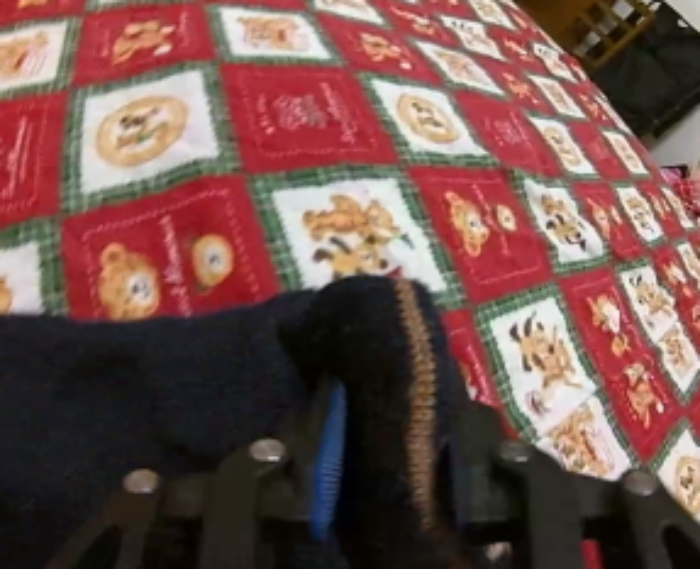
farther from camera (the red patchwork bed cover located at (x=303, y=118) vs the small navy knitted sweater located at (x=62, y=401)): the red patchwork bed cover
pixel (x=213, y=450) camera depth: 0.130 m
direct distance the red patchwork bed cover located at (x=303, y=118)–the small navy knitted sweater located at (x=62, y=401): 0.192 m
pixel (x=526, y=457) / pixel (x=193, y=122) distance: 0.210 m
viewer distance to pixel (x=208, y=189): 0.188 m
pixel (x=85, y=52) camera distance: 0.203 m
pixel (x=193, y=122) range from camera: 0.201 m
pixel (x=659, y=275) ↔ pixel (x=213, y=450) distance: 0.426 m
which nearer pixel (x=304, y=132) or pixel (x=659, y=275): pixel (x=304, y=132)
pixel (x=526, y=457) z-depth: 0.073 m
